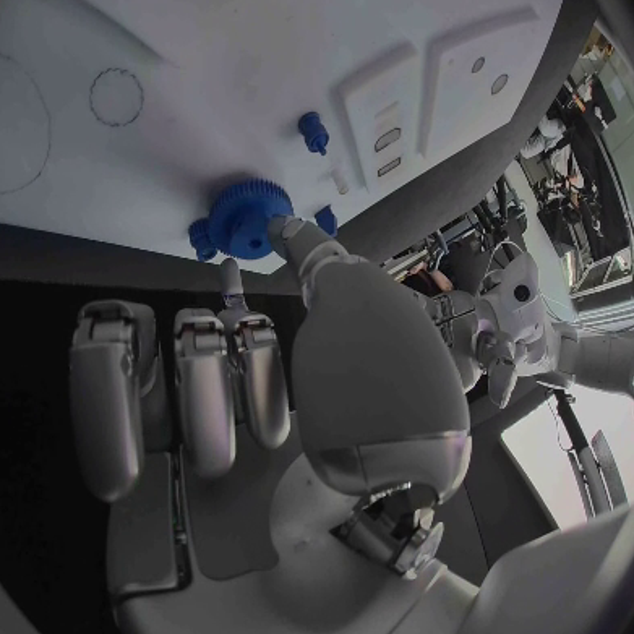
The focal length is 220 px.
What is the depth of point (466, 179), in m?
0.303
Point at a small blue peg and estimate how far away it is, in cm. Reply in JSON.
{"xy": [313, 135], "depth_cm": 10.9}
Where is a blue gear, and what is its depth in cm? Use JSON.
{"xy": [245, 218], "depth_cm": 14.1}
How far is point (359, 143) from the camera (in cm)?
13.5
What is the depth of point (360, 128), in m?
0.124
